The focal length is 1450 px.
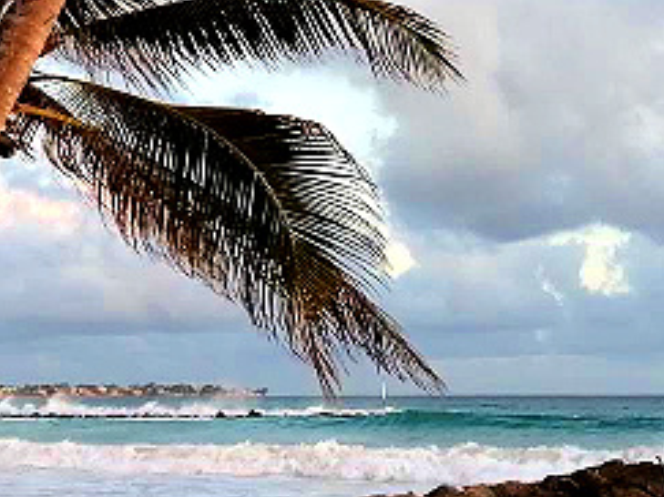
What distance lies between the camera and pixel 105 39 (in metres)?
9.33

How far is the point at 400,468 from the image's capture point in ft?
91.1

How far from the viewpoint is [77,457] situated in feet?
112

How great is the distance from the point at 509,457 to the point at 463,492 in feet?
59.5

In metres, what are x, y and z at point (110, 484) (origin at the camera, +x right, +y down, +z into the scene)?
(-3.75, 4.00, 24.42)

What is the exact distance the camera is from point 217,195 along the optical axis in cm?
837

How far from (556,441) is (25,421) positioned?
3306 centimetres

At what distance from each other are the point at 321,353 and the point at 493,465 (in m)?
20.9

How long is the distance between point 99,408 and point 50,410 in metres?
3.23

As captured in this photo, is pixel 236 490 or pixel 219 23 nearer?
pixel 219 23

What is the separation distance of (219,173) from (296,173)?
0.44 meters

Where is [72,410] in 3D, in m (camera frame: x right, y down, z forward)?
(-13.74, 8.61, 76.43)

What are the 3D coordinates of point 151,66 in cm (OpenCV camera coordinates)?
(-116, -117, 938)

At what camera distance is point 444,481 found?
86.4 ft

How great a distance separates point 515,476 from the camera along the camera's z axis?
27.1 meters

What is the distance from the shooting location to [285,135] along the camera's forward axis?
8.36 metres

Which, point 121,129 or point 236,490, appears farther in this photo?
point 236,490

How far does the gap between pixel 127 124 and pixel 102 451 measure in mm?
28339

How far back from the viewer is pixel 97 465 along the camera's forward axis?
3145 centimetres

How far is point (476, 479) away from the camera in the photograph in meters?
26.9

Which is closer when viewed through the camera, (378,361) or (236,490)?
(378,361)
